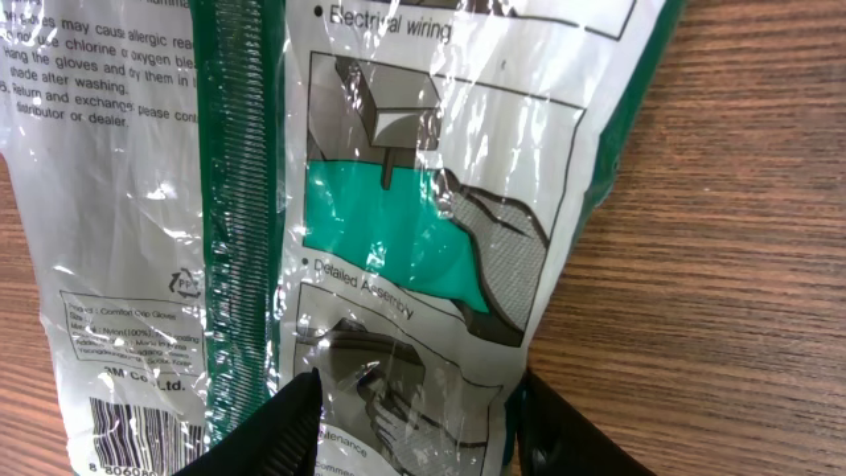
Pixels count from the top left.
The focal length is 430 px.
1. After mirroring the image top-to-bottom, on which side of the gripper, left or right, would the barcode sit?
left
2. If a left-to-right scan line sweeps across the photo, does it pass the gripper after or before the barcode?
after
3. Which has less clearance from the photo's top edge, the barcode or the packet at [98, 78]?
the packet
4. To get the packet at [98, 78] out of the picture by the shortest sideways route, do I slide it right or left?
left
